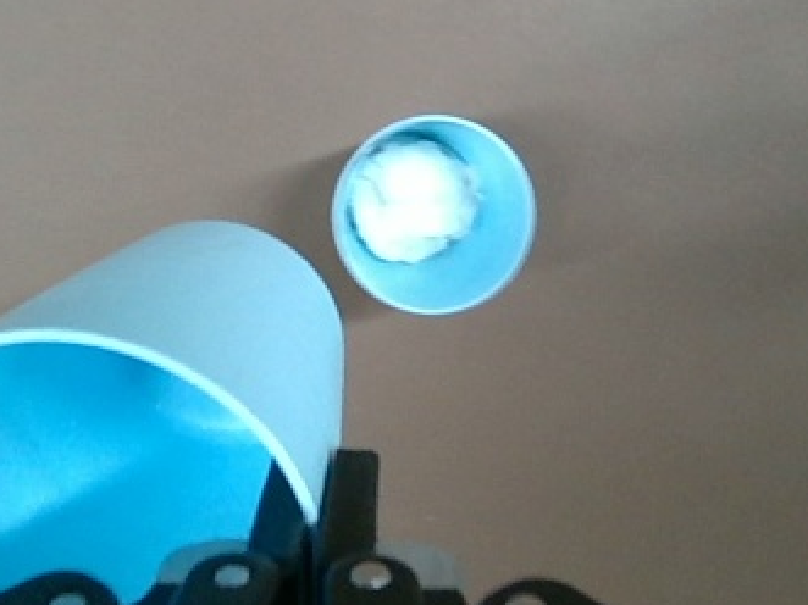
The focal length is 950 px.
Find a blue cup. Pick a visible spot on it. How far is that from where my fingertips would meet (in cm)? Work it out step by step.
Where the fingertips would meet: pixel (324, 538), depth ≈ 16.4 cm
Blue cup: pixel (508, 237), depth ≈ 37.3 cm
Forward = object depth - fingertip depth = 37.3 - 16.4 = 20.9 cm
Right of the fingertips ≈ 6.0 cm
Down from the fingertips ≈ -4.0 cm
Total distance = √(forward² + right² + down²) = √(20.9² + 6.0² + (-4.0)²) = 22.1 cm
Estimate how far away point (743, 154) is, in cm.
45.8
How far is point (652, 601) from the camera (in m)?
0.475
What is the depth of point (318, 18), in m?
0.429
